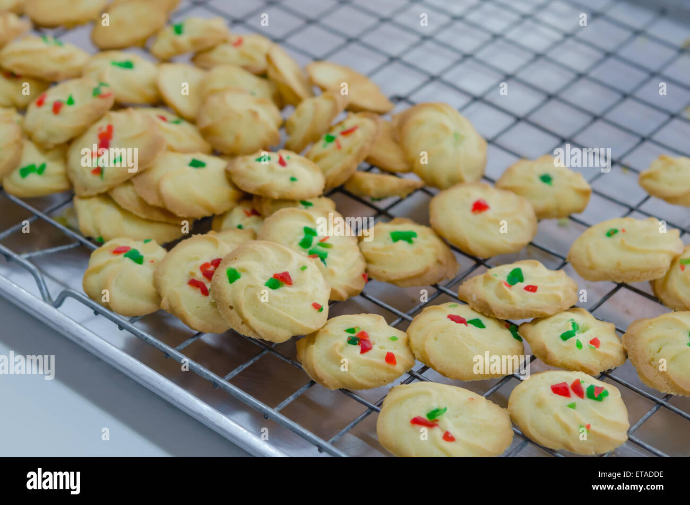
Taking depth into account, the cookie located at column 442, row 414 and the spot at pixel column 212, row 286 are 4.1 in apart.
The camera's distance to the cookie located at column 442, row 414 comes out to 18.2 in.
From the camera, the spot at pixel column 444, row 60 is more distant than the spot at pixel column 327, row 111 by 4.4 in.
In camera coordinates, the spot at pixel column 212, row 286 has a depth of 19.3 in.
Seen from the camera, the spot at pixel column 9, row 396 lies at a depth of 19.7 in.
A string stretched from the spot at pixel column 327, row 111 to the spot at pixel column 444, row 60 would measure 5.3 in.
